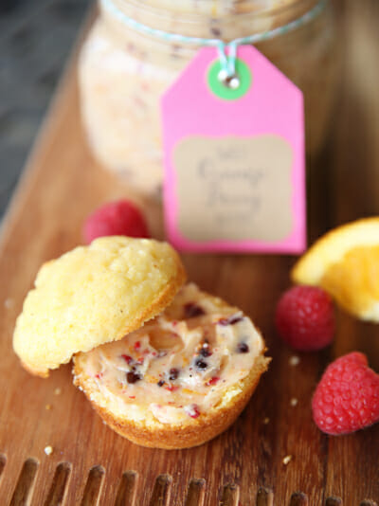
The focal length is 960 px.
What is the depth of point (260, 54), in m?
0.316
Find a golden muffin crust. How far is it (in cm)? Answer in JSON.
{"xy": [95, 298], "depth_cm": 28.7}
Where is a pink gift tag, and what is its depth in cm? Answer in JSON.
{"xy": [234, 157], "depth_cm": 34.2}
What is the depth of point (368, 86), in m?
0.444
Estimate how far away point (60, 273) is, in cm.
29.9
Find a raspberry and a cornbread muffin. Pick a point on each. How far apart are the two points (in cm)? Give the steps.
Raspberry: pixel (115, 221), depth ~ 35.3 cm
Cornbread muffin: pixel (176, 373), depth ~ 29.6 cm
Gap in the image plane ~ 5.4 cm
Depth gap = 35.3 - 29.6 = 5.7 cm
Distance = sqrt(gap in the image plane**2 + depth gap**2) = sqrt(5.4**2 + 5.7**2) = 7.9 cm
